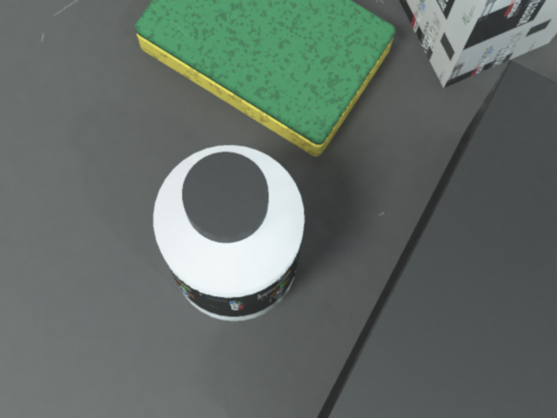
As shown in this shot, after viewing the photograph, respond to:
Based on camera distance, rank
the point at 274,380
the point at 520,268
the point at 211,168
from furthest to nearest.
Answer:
the point at 274,380 > the point at 520,268 > the point at 211,168

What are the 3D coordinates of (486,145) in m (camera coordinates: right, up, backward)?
(0.079, 0.024, -0.404)

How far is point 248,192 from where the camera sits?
36.7 cm

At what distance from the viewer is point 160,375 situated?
18.88 inches

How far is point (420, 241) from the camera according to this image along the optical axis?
0.395 m

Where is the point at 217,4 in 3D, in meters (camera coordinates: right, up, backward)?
(-0.028, 0.094, -0.492)

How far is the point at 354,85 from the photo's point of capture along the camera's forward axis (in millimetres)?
484

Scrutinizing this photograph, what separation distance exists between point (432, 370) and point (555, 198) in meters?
0.080

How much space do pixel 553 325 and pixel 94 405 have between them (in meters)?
0.207

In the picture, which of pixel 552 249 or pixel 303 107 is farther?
pixel 303 107

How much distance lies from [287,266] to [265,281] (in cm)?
1.2

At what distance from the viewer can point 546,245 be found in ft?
1.297

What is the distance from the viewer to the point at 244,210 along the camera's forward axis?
366 millimetres

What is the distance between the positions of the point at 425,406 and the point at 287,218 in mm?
84

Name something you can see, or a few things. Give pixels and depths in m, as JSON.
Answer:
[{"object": "sponge", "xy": [273, 57], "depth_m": 0.486}]

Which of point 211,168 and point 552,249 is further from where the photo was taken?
point 552,249

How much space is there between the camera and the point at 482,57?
48.9 cm

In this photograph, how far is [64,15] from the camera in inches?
20.36
